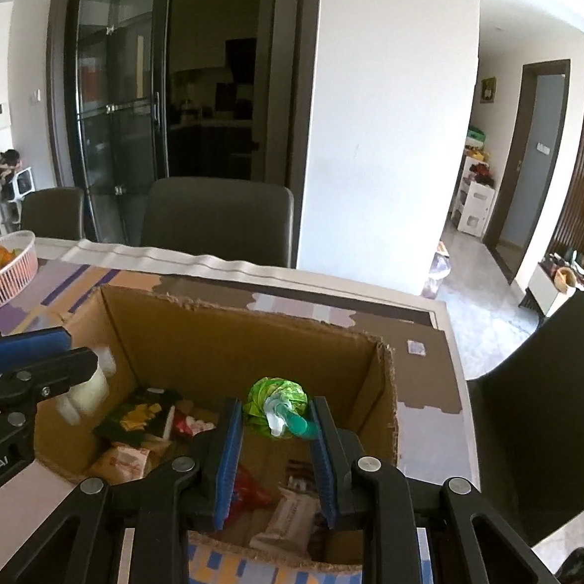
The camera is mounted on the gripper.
How wide does the green-wrapped lollipop measure in centimeters? 2.3 cm.
Please give distance of the green packet @ (141, 415) from the red snack packet @ (249, 496). In centimeters, please. 12.0 cm.
Nearer to camera: the green-wrapped lollipop, or the box @ (208, 352)? The green-wrapped lollipop.
